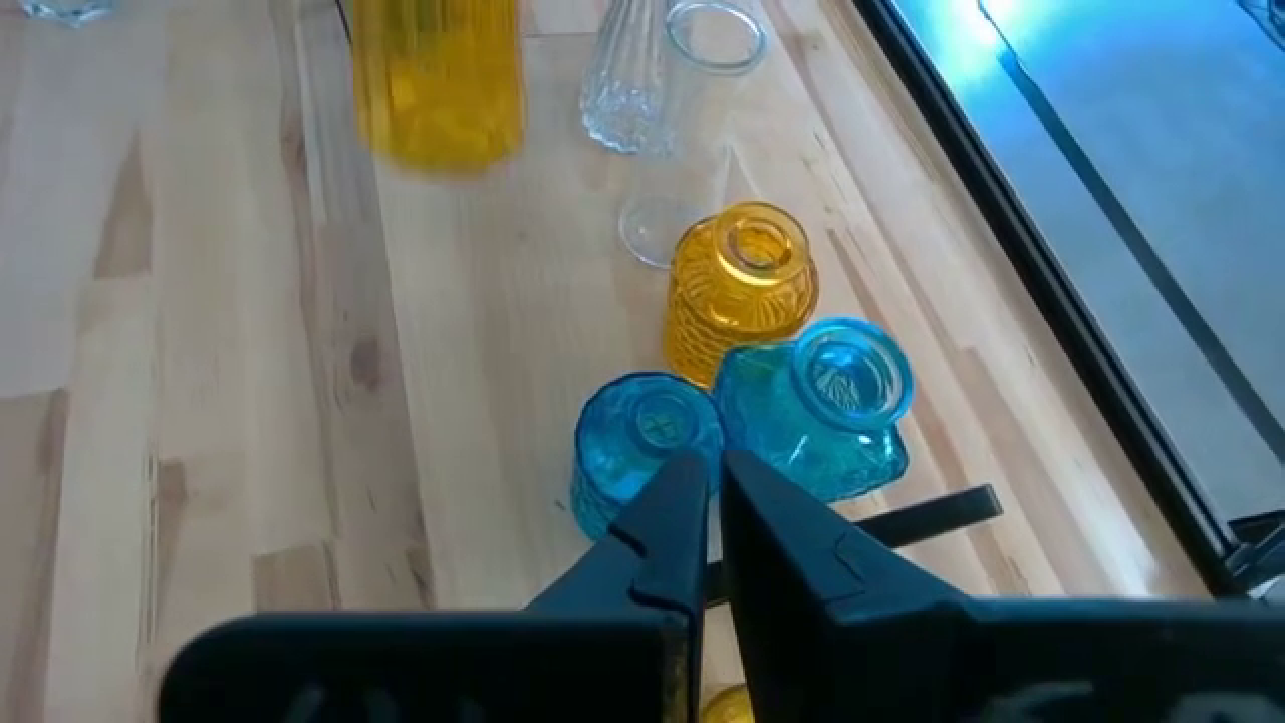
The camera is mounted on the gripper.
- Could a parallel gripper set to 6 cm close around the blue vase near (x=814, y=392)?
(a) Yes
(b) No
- (b) No
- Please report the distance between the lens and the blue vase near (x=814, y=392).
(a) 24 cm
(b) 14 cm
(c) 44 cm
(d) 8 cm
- (a) 24 cm
